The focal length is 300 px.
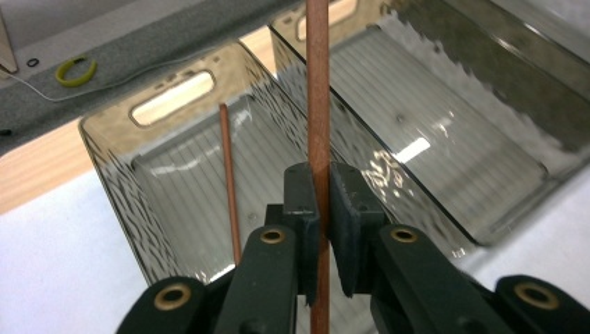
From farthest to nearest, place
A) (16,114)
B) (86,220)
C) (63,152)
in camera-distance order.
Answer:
1. (16,114)
2. (63,152)
3. (86,220)

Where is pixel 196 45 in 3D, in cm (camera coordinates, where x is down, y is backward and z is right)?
(-56.0, -137.7, -44.9)

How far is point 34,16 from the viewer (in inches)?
59.58

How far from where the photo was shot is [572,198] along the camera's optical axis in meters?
0.28

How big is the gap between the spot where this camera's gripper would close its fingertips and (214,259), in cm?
18.6

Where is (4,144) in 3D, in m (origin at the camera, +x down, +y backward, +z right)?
(-0.092, -1.177, -1.138)

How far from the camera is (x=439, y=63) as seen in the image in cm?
33.3

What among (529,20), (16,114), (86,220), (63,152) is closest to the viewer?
(86,220)

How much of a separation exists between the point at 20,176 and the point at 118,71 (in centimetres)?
117.6

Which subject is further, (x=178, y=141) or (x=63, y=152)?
(x=63, y=152)

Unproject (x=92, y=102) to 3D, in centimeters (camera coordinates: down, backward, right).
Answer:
(-27.3, -125.3, -84.6)

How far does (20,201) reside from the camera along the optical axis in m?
0.32

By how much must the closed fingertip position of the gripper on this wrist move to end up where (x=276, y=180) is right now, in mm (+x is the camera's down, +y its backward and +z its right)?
(5, -181, -28)

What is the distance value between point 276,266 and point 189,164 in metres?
0.27

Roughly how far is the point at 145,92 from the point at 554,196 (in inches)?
15.05

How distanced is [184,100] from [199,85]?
0.02 meters

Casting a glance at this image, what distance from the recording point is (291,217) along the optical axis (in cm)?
7.2

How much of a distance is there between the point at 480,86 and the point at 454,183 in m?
0.10

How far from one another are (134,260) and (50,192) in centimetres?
12.3

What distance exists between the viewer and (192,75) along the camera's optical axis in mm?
281

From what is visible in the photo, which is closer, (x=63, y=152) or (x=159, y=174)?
(x=159, y=174)

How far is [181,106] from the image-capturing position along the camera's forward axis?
30.1 centimetres

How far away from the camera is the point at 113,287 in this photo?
26.0 centimetres

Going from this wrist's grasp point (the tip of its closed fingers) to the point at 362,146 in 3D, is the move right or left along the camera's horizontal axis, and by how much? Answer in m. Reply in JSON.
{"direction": "right", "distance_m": 0.046}

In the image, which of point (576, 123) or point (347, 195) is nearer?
point (347, 195)

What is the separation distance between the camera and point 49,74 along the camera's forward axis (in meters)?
1.33

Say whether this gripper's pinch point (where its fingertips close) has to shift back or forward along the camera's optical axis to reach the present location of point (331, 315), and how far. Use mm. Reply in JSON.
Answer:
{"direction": "forward", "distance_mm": 128}
